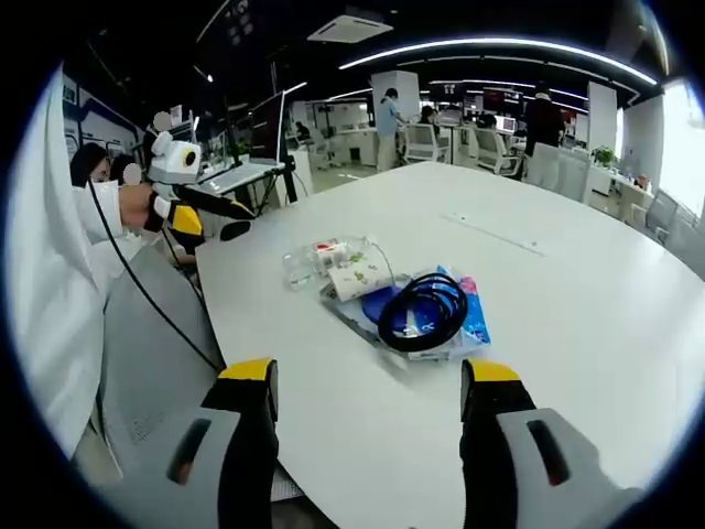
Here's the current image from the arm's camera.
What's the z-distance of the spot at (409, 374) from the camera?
9.6 in
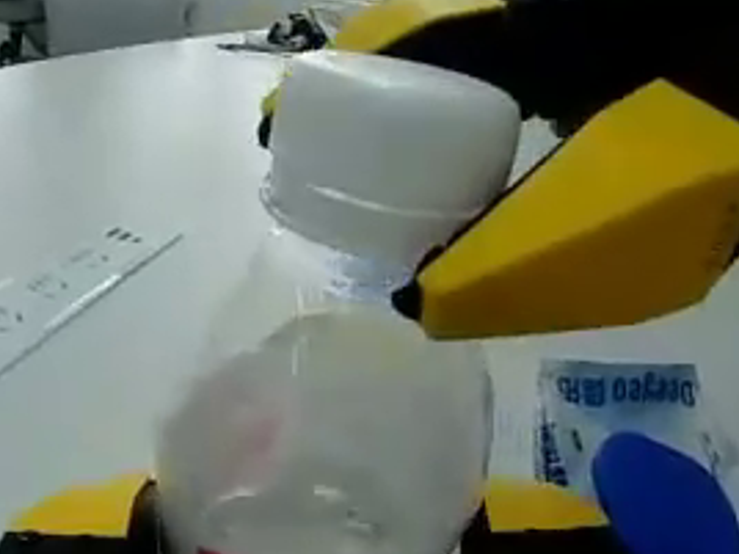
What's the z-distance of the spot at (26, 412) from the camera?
8.7 in
